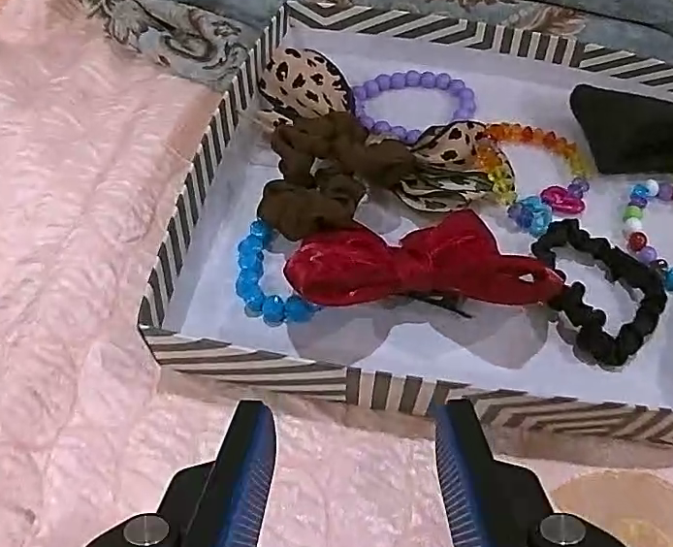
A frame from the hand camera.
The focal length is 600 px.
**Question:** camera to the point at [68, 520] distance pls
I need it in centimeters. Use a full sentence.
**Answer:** The distance from the camera to the point at [68, 520] is 19.0 centimeters.

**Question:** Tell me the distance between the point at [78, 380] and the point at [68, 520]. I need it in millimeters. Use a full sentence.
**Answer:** The actual distance between the point at [78, 380] and the point at [68, 520] is close to 58 millimeters.

